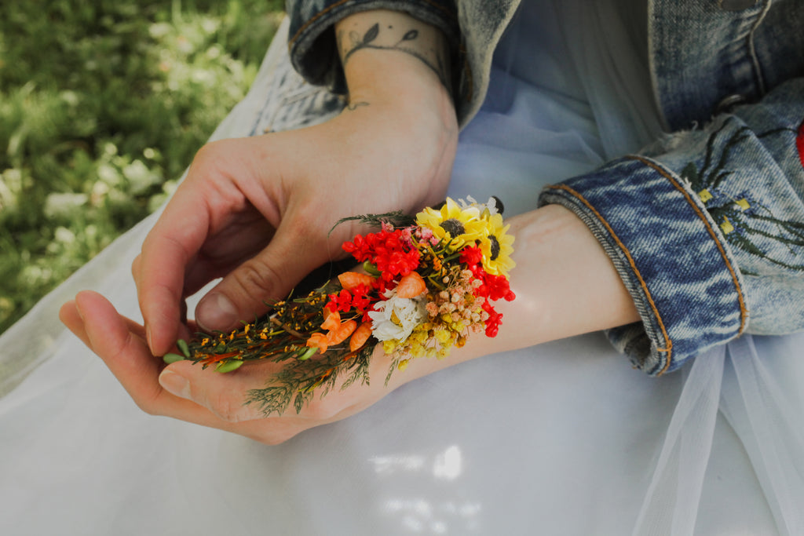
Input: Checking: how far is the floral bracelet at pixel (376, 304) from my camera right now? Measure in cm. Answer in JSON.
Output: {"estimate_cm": 26.7}
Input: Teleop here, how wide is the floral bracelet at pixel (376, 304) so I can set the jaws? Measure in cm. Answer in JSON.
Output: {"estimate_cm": 6.0}
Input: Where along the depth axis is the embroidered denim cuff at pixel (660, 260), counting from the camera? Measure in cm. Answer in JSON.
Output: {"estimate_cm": 29.9}
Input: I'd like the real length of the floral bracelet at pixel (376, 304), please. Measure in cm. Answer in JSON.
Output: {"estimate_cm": 13.7}
